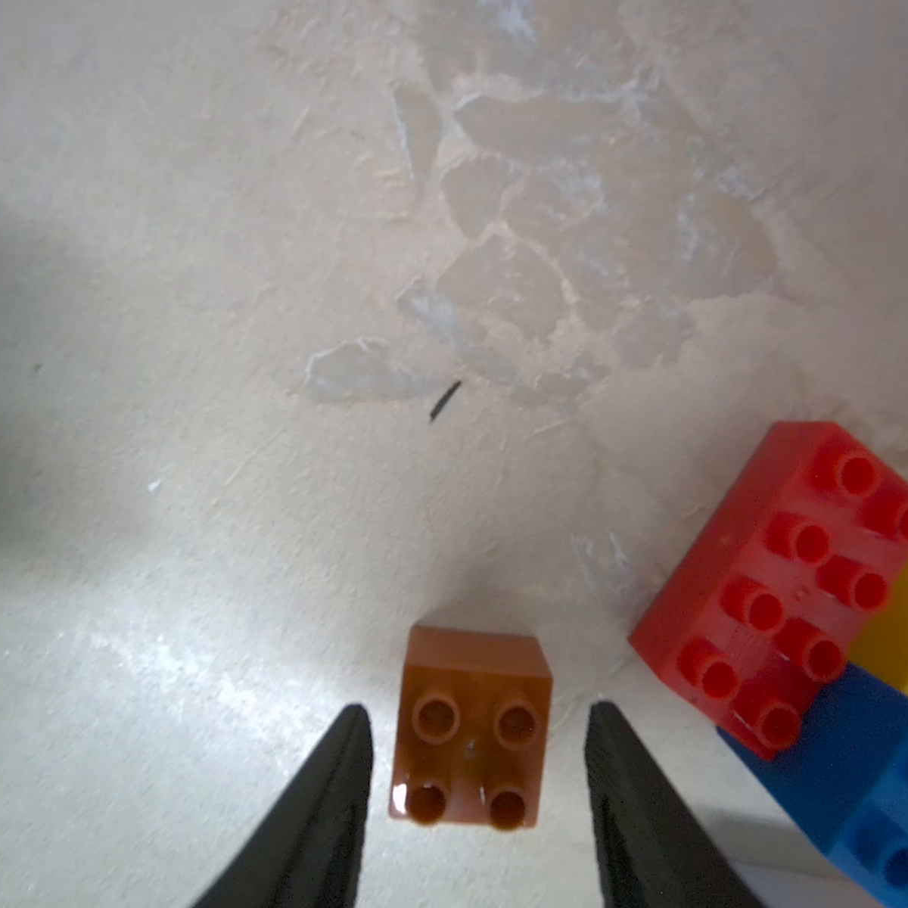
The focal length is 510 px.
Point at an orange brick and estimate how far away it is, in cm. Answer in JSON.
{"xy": [469, 729], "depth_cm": 10.3}
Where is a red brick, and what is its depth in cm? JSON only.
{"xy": [784, 583], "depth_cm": 11.1}
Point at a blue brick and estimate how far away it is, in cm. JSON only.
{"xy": [900, 778], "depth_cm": 9.3}
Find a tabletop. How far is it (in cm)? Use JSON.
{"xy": [155, 315], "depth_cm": 11.7}
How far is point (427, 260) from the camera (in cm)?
12.1
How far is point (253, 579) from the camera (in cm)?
12.2
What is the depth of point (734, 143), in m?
0.124
